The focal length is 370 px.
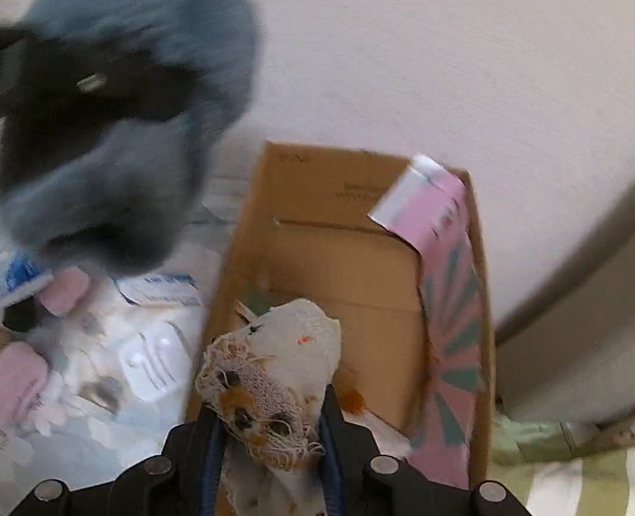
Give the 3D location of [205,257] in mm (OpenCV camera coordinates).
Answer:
(-108, -2, 344)

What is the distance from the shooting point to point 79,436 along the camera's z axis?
23.7cm

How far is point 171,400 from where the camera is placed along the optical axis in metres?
0.268

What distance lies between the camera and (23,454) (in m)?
0.214

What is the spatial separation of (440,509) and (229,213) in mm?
346

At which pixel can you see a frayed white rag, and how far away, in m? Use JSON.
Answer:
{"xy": [280, 368], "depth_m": 0.093}

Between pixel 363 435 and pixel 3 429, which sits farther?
pixel 3 429

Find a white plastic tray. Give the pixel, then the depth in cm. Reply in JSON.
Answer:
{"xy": [155, 356], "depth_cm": 28.5}

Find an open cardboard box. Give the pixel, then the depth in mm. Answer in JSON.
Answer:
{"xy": [345, 267], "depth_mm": 343}

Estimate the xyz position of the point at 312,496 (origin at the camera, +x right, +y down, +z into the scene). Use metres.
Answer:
(0.001, 0.064, 0.084)

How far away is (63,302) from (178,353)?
138 mm

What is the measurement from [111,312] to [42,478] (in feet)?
0.579

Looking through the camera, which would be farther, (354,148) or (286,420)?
(354,148)

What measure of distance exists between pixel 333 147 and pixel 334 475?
0.251 meters

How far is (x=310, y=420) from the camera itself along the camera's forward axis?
88 millimetres

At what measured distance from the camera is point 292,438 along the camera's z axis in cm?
8.3

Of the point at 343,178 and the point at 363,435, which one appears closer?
the point at 363,435

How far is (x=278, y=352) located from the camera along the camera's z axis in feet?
0.323

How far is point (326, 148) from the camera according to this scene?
0.281 meters

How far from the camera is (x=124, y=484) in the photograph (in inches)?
2.20

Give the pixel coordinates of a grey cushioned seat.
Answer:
(624, 302)
